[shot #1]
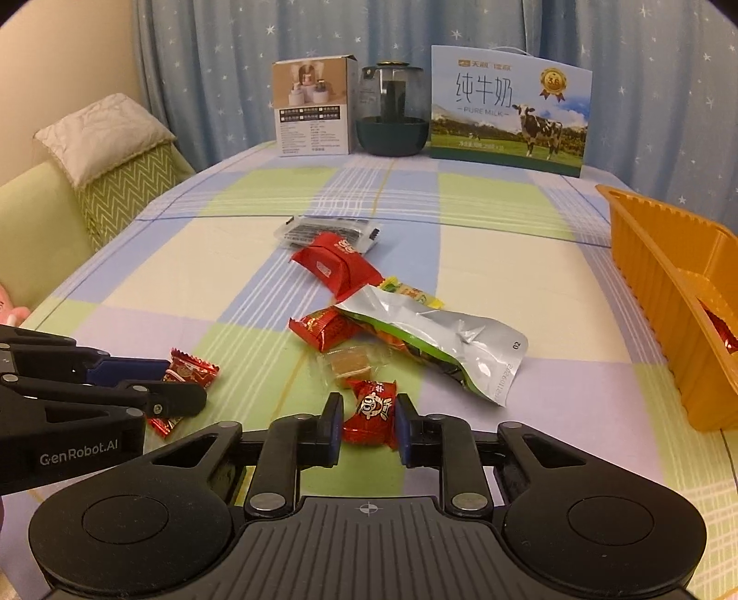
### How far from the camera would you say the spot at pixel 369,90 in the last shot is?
47.3 cm.

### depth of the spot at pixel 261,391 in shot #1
18.4 cm.

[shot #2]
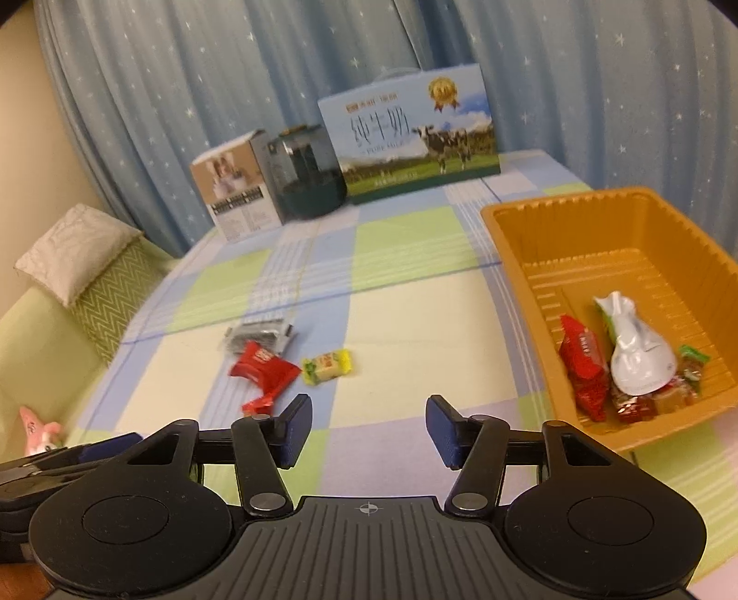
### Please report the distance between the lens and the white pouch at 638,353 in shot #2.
18.1 cm.

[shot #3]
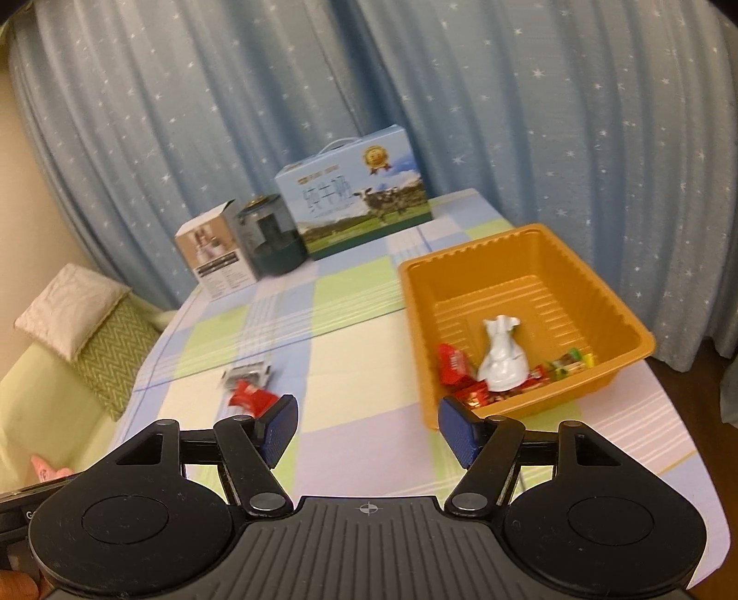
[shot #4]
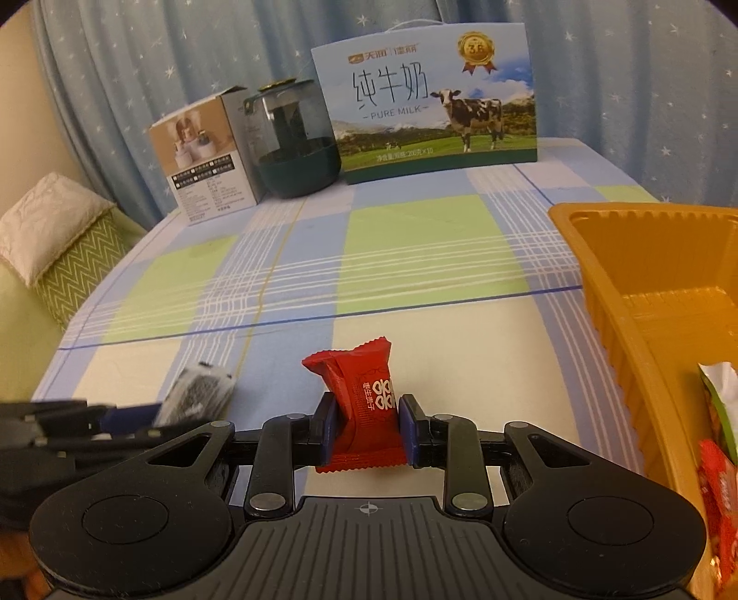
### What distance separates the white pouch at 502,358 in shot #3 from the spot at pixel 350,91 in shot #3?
68.8 cm.

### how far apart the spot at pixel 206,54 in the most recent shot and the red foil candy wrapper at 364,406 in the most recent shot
93.3 cm.

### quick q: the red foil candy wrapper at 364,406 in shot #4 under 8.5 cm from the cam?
No.

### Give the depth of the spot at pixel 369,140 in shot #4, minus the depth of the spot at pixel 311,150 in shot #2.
-13.3 cm.

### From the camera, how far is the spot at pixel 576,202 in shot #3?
74.2 cm.

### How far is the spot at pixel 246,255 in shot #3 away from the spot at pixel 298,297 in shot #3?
20.3 cm.

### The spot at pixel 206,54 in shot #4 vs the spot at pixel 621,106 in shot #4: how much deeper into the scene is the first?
19.5 cm.

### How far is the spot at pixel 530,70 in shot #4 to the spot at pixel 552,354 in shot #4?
37.1 cm.

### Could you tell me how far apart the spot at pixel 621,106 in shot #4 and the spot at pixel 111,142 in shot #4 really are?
152.7 cm.

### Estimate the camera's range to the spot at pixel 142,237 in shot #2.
124.0 cm.

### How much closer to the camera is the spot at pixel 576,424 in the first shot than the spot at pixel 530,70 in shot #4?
16.0 cm.

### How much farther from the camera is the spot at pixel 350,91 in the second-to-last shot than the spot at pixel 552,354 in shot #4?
48.1 cm.

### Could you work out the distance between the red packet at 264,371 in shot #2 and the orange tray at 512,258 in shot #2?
23.3 cm.

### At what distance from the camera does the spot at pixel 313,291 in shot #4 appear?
28.7 cm.

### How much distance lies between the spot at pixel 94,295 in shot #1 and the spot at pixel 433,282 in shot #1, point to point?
32.5 cm.

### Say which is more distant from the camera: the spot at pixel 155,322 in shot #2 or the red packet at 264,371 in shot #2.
The spot at pixel 155,322 in shot #2.

